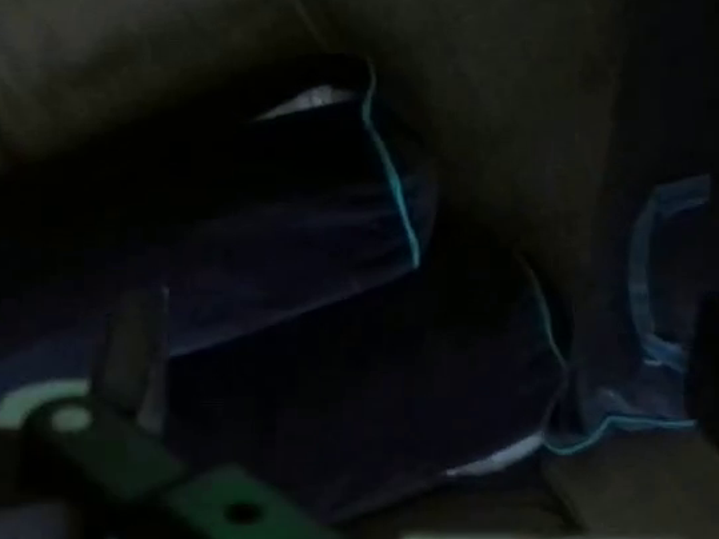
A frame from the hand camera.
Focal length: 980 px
[INFO] the point at <319, 40> z-depth: 754 millimeters
[INFO] the back pillow located at <372, 378> distance from viewpoint: 721 millimeters
[INFO] the point at <548, 83> distance from viewpoint: 780 millimeters
[INFO] front-most of the point at <492, 384>, the point at <627, 411>: the point at <627, 411>
[INFO] depth reading for the point at <503, 43>: 765 millimeters
[INFO] Euclidean the point at <500, 428>–the back pillow located at <372, 378>: 104 millimeters
